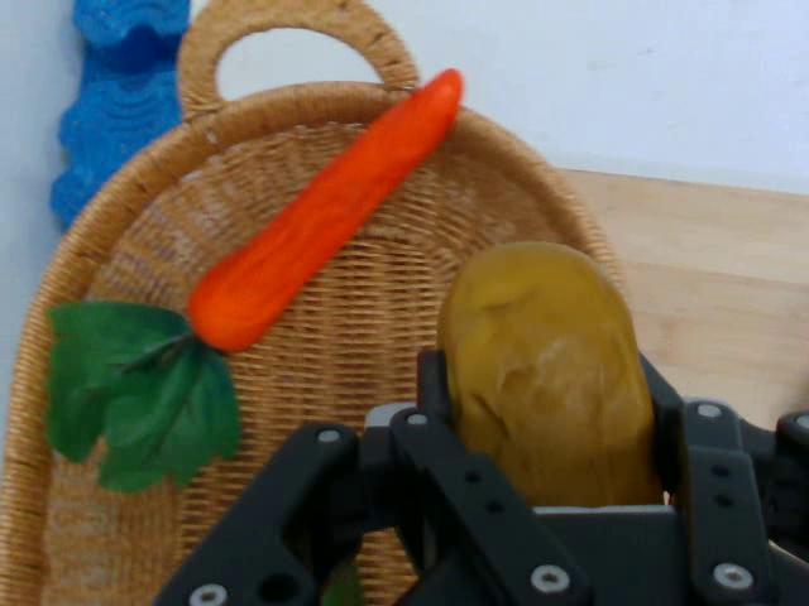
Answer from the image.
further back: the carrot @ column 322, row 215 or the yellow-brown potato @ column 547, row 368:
carrot
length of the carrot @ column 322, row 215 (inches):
7
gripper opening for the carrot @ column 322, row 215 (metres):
0.03
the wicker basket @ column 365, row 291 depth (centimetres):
38
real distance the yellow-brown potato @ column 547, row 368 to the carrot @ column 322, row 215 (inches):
8
